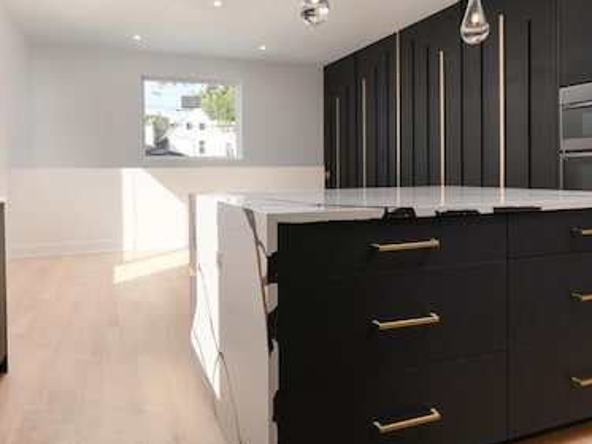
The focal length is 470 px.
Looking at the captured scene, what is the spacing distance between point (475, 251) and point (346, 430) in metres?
0.60

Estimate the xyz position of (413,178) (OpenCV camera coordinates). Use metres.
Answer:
(1.37, -0.54, 5.66)

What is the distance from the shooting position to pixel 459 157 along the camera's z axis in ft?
16.0

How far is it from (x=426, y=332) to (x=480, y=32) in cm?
149

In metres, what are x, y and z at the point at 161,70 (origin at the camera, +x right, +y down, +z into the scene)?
(-1.91, -2.15, 6.26)

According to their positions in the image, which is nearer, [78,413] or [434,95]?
[78,413]

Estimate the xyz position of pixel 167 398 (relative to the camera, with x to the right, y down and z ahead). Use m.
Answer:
(-0.52, 0.70, 1.88)

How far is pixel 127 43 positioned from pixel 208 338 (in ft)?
16.6

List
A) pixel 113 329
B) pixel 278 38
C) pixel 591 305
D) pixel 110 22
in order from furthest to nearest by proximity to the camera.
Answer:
pixel 278 38 → pixel 110 22 → pixel 113 329 → pixel 591 305

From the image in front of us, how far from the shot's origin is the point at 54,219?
498cm

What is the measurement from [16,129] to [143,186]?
1.51m

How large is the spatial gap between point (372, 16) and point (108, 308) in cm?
399

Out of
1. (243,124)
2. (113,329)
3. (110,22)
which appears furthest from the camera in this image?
(243,124)

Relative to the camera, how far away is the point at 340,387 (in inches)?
48.3

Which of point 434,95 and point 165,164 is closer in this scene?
point 434,95

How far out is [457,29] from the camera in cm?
473

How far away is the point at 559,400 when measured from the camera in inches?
62.5

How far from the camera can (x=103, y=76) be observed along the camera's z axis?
5.97 m

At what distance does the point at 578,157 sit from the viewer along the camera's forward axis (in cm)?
335

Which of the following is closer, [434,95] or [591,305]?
[591,305]

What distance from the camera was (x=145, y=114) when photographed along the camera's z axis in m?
6.30

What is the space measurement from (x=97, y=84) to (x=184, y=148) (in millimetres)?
1478

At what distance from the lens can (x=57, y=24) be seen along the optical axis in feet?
15.8
